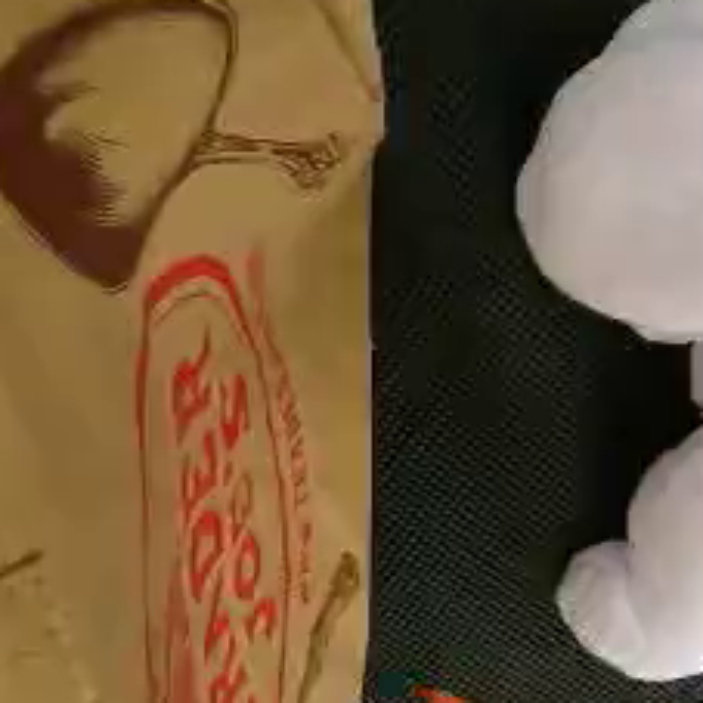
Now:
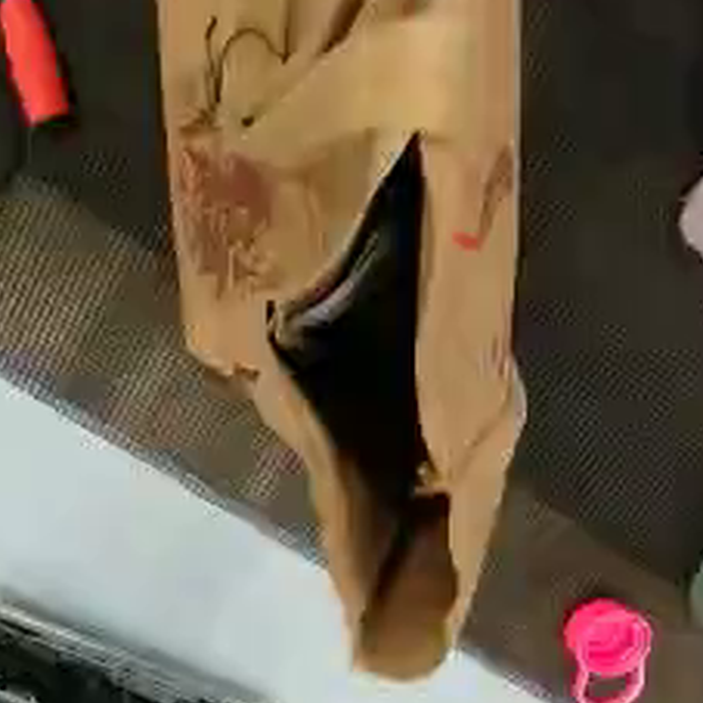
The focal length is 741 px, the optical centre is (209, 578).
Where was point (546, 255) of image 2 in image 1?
[407, 607]
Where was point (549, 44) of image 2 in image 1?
[410, 395]
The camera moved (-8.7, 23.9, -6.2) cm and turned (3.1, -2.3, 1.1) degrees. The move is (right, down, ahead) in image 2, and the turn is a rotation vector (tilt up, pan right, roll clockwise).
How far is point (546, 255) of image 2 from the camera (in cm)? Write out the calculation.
In image 1: (407, 607)
Lens distortion: small
Without the rotation = (407, 607) rotated by (-3.1, 2.3, -1.1) degrees = (441, 644)
Disparity in y = 644 - 255 = 389 px
Pixels from centre = 644 - 578 = 66 px
Depth = (focal length × move down - pixels from centre × move ahead) / disparity = (741 × 23.9 - 66 × (-6.2)) / 389 = (17709.9 - (-409.2)) / 389 = 18119.1 / 389 = 46.6 cm
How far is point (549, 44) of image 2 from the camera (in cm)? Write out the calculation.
In image 1: (410, 395)
Lens distortion: too large to triangulate
Depth ≈ 42.6 cm
